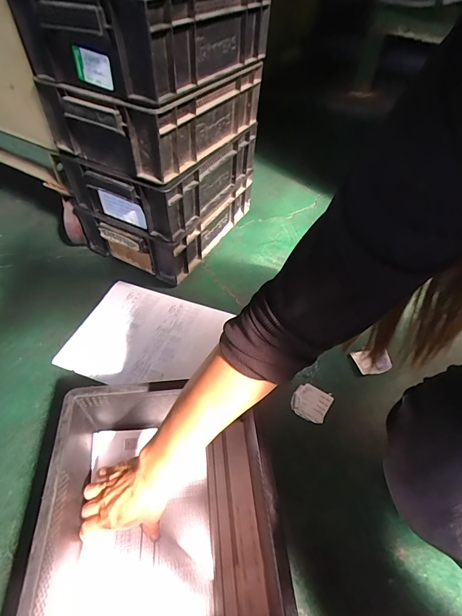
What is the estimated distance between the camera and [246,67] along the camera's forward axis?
64.6cm

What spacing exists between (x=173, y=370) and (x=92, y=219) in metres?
0.355

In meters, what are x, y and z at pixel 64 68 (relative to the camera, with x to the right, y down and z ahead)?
(-0.245, -0.352, 0.514)

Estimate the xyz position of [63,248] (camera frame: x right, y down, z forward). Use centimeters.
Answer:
(-38.3, -13.6, 79.8)

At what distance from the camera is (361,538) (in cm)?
45.2

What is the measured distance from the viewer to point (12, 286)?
0.719 m

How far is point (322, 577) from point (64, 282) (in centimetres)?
67.1

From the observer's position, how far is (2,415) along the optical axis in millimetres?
546

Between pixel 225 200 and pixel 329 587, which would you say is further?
pixel 225 200

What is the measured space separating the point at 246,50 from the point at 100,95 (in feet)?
0.968

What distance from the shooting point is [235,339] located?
1.002 feet

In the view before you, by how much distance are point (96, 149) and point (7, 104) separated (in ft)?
0.681

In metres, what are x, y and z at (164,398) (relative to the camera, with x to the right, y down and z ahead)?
(-0.090, 0.121, 0.469)

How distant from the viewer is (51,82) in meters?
0.526

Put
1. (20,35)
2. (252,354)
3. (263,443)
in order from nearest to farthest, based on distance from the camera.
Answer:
1. (252,354)
2. (263,443)
3. (20,35)

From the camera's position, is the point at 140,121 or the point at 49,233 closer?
the point at 140,121

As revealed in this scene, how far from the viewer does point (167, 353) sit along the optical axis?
0.621m

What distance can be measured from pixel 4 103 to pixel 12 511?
665mm

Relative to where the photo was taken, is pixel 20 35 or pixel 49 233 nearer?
pixel 20 35

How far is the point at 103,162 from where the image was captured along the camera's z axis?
0.592 m

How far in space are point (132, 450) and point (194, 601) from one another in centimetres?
19.4

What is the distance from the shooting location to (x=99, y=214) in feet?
2.227

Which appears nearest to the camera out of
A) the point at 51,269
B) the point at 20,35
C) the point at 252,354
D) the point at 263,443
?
the point at 252,354
